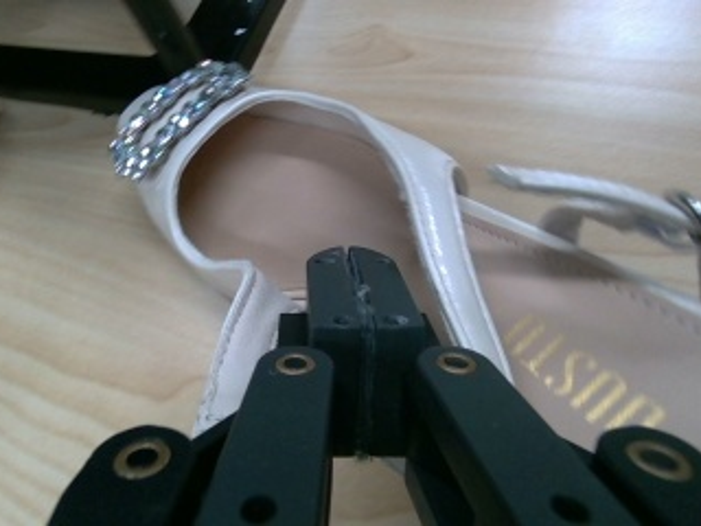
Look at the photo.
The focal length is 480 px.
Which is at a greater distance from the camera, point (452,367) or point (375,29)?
Point (375,29).
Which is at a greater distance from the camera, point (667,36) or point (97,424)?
Point (667,36).
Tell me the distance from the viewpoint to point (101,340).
0.180 m, roughly.
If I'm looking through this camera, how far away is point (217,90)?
About 0.169 m.
